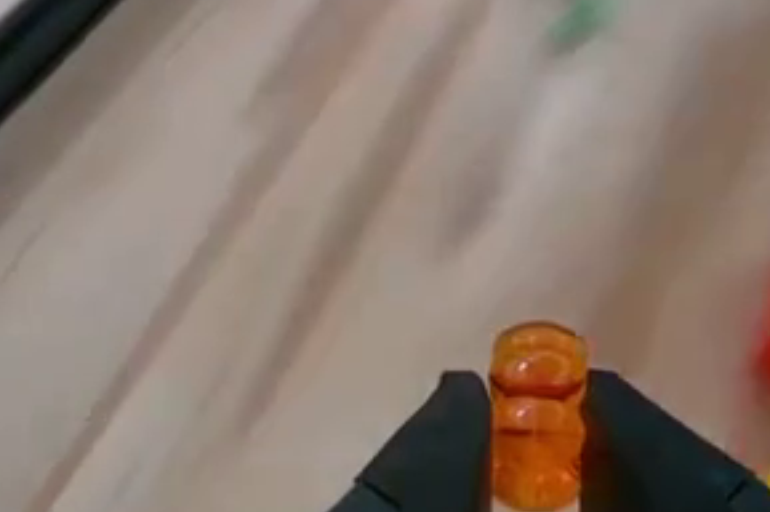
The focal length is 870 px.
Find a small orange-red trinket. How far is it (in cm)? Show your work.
Position in the image: (539, 364)
Opposite edges: (539, 324), (539, 510)
Size in pixels = 510 - 324 = 186 px
Actual size ≈ 2.2 cm
Distance from the camera = focal length * actual size / size in pixels = 870 * 2.2 / 186 = 10.3 cm
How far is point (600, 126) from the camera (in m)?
0.44
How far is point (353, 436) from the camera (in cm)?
32.3
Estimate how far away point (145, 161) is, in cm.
34.3
